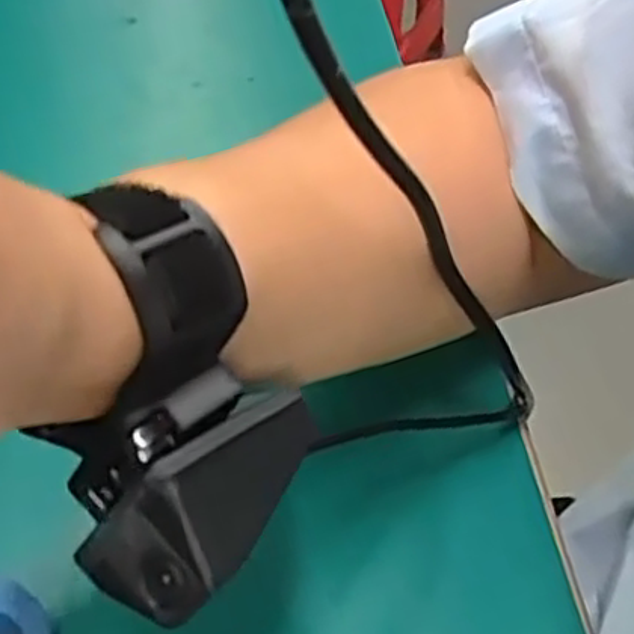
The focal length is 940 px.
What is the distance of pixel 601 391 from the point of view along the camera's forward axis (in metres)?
0.716

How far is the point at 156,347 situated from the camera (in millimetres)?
205

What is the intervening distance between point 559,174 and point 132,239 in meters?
0.166

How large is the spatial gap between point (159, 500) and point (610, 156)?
0.179m

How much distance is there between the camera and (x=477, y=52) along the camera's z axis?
321 millimetres

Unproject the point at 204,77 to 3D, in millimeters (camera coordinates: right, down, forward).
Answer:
(-61, -129, 495)

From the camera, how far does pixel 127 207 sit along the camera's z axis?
21.2cm

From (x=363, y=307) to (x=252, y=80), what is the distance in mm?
248

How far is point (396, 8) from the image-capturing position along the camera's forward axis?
5.102 feet

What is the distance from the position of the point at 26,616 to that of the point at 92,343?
132 millimetres

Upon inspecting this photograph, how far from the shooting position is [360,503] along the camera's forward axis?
1.125ft

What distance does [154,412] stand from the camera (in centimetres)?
21.1

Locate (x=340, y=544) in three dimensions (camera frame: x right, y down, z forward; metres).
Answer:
(0.008, 0.078, 0.334)

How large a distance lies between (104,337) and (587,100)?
17.7 centimetres

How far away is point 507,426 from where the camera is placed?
36.5 centimetres

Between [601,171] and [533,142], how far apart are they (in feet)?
0.081

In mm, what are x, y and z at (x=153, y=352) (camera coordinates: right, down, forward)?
(-36, 7, 205)
